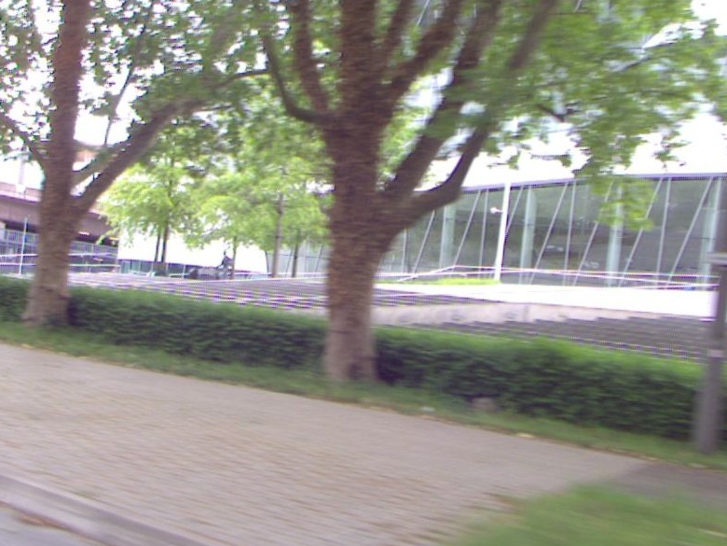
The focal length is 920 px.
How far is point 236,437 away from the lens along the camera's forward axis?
8538 mm

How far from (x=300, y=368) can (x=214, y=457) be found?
8.90 meters

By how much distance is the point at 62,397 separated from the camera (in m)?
9.91

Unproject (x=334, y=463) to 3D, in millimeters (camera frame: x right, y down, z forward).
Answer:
(-256, 1558, 7771)

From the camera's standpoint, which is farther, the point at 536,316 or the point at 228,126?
the point at 536,316

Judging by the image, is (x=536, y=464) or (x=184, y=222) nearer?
(x=536, y=464)

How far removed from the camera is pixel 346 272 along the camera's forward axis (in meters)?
15.0

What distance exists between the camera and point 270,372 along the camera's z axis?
1518 cm

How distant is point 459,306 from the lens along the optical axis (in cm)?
2784

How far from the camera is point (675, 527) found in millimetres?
6932

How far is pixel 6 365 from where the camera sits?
41.7 ft

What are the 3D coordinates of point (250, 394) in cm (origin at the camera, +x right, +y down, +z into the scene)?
(-165, 169, 1311)

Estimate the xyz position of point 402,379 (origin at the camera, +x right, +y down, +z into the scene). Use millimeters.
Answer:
(663, 1847, 16524)

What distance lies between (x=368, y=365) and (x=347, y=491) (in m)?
8.16

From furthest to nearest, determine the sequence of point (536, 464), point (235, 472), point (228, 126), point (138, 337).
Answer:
point (228, 126) > point (138, 337) > point (536, 464) > point (235, 472)

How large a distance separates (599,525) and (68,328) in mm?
14406

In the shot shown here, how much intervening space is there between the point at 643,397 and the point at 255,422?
6383 millimetres

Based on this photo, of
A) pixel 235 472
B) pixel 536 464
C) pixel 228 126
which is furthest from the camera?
pixel 228 126

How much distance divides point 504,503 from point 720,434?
23.1 ft

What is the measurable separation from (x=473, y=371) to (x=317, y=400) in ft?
8.95

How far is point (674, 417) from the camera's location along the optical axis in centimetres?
1354

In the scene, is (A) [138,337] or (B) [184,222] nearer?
(A) [138,337]

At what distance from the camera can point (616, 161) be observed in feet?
55.8
